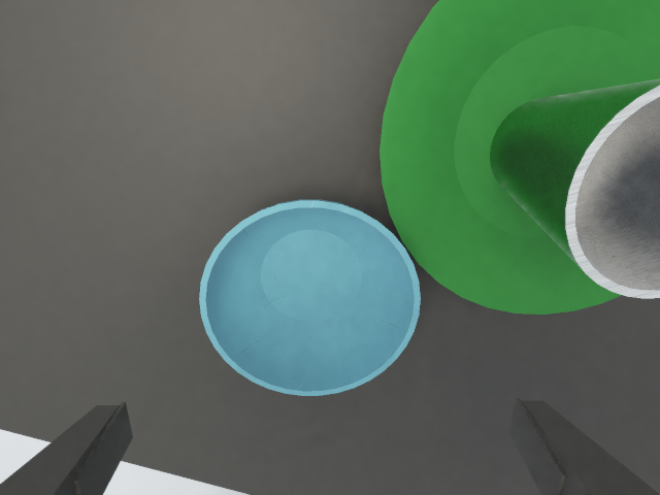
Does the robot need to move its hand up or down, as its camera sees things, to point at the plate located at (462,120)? up
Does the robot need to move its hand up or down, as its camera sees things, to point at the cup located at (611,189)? up
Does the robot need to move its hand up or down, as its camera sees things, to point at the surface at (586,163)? up
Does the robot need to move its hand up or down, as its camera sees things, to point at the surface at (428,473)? down
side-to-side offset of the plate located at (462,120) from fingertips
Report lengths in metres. right 0.068
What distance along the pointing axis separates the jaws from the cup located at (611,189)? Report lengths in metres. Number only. 0.087
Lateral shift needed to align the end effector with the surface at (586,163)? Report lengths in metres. right 0.077
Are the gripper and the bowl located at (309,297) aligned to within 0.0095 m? No
